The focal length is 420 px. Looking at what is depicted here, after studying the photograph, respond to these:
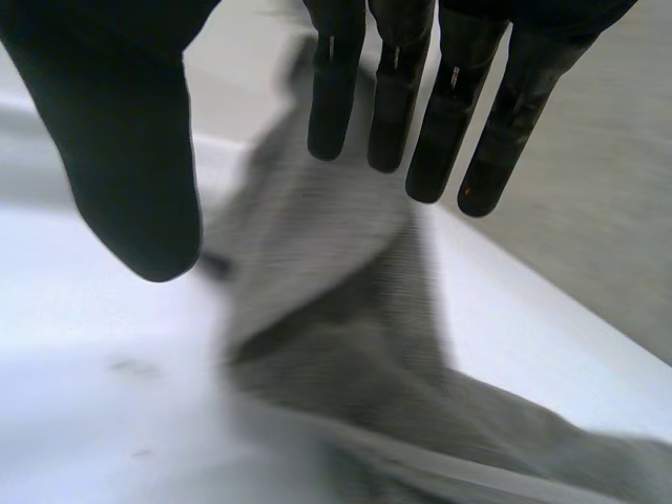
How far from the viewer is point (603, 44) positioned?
65.5 cm

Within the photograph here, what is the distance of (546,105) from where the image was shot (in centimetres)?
72.7

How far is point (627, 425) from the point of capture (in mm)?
419

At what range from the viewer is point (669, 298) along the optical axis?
0.582 metres
